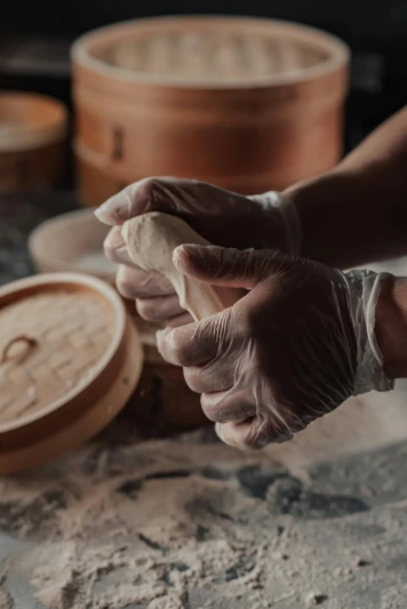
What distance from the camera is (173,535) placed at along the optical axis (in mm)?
1409

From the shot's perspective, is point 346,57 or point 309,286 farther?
point 346,57

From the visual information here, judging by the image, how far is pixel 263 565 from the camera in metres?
1.35

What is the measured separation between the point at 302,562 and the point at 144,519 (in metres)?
0.25

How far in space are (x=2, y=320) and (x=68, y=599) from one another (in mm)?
546

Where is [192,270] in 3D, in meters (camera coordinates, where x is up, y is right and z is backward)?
(0.04, -0.01, -1.19)

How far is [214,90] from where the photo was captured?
84.6 inches

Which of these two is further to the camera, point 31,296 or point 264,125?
point 264,125

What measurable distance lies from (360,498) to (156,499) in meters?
0.32

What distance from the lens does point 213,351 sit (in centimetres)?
119

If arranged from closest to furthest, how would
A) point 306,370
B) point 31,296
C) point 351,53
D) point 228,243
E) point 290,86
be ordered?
point 306,370
point 228,243
point 31,296
point 290,86
point 351,53

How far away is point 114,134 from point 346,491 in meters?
1.14

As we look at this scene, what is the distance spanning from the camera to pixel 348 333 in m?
1.17

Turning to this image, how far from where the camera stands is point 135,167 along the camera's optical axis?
7.63 feet

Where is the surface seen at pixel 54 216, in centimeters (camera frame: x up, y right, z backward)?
(23, -39, -254)

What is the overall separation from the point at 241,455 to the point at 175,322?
0.99 ft

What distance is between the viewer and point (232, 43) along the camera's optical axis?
265cm

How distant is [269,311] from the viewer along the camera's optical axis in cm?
115

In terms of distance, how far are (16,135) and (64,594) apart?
167 cm

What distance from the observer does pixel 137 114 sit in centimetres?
224

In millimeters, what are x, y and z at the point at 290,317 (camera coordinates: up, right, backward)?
(-15, 105, -1159)

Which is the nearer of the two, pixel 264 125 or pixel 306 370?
pixel 306 370

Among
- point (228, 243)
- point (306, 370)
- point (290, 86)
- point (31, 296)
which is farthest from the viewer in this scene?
point (290, 86)
